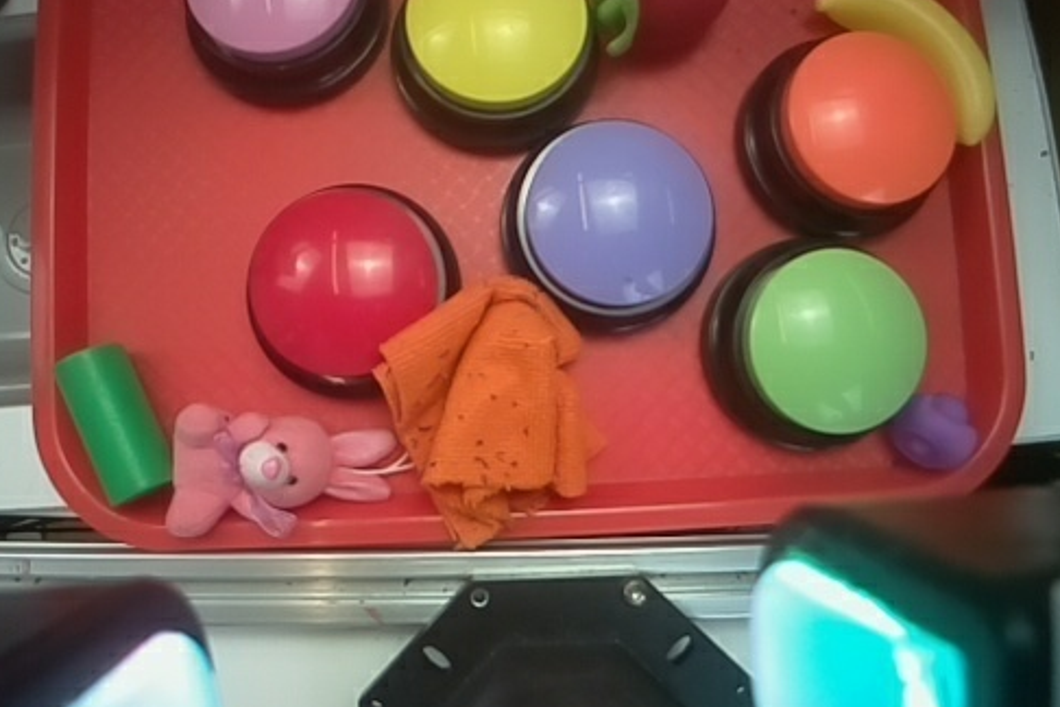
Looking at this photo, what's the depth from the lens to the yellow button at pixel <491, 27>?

274 millimetres from the camera.

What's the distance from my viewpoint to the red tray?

About 303 millimetres.

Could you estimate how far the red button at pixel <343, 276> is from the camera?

About 272 millimetres from the camera.

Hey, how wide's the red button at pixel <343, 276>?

Best guess: 82 millimetres.

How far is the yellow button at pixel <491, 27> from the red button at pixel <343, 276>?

Straight line: 111 millimetres.

